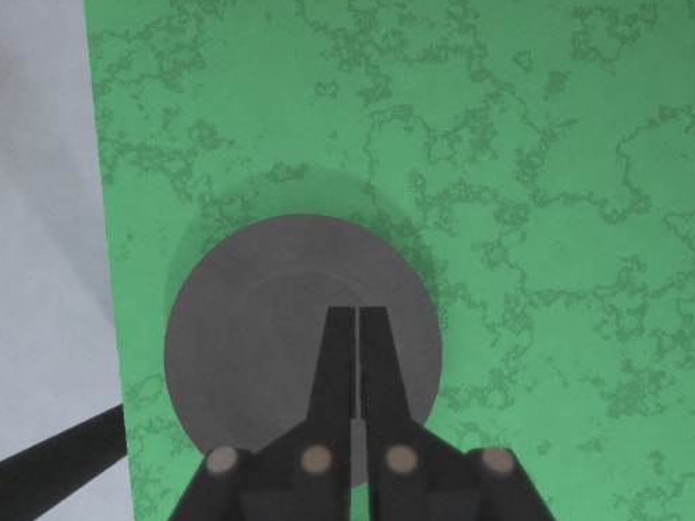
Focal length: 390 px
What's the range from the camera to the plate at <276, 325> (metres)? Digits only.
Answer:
0.377
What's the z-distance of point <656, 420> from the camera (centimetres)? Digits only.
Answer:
36.2
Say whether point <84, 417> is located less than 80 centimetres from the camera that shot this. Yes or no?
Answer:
no
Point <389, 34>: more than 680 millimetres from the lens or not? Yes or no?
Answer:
no
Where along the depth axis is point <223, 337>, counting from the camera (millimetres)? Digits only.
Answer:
377
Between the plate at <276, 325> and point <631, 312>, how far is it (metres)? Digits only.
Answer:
0.335
